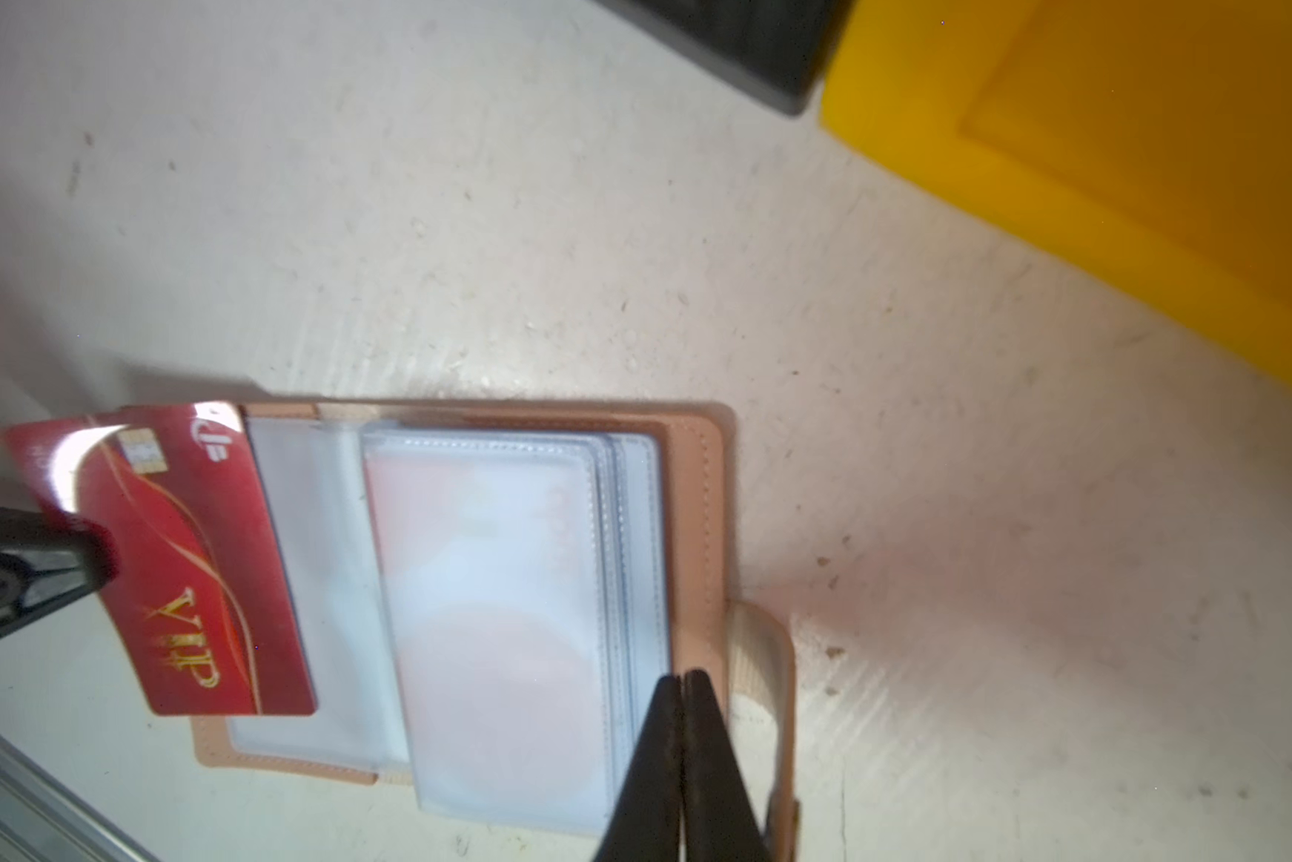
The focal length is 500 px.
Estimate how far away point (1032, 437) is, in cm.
9.2
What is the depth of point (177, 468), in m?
0.124
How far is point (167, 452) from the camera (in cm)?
12.3
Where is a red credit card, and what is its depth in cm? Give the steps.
Position in the image: (145, 477)
Edge pixels: (119, 411), (199, 715)
Apparent size = √((199 − 119)² + (715 − 411)²) = 314 px
Actual size ≈ 8.4 cm
Distance from the camera = focal length × actual size ÷ apparent size = 500 × 8.4 ÷ 314 = 13.4 cm
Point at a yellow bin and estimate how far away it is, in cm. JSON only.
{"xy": [1178, 124], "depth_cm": 4.7}
